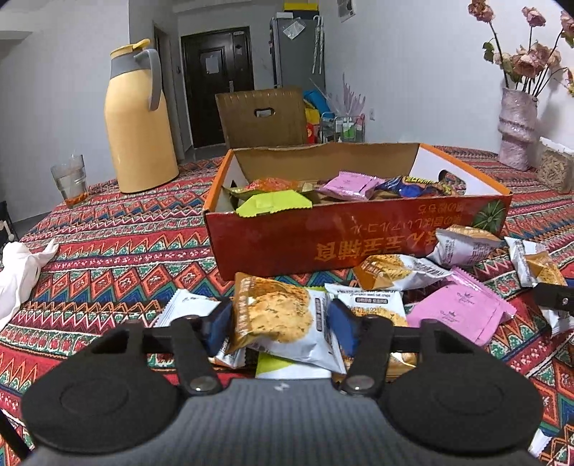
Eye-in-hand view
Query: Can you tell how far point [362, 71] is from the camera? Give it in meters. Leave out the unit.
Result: 1.721
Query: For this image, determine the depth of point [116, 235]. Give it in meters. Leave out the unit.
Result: 0.331
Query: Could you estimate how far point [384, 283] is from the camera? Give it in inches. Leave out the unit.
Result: 7.4
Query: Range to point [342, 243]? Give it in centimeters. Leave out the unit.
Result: 22.6
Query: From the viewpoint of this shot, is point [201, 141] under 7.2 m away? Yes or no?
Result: Yes
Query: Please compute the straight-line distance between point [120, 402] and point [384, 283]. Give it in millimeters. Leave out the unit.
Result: 182
